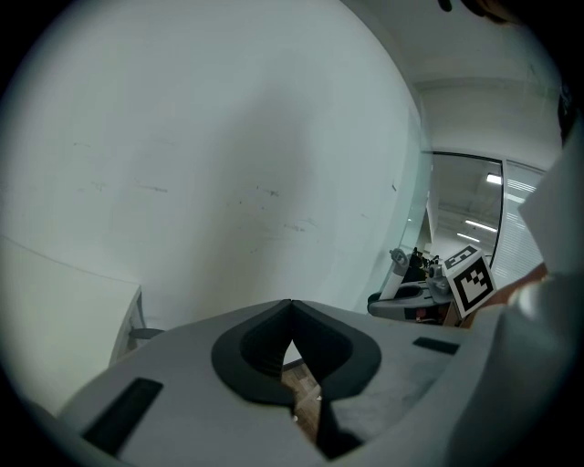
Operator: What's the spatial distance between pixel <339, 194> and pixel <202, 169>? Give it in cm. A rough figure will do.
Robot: 46 centimeters
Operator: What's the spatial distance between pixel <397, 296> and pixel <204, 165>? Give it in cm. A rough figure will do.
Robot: 47 centimeters
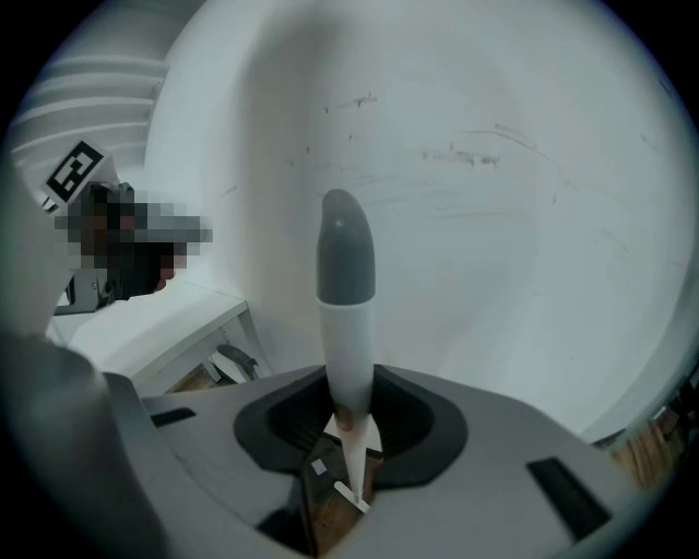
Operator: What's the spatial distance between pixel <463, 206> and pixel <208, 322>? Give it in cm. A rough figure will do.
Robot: 49 centimeters
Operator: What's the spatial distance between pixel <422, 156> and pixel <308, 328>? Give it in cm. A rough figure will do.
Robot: 32 centimeters
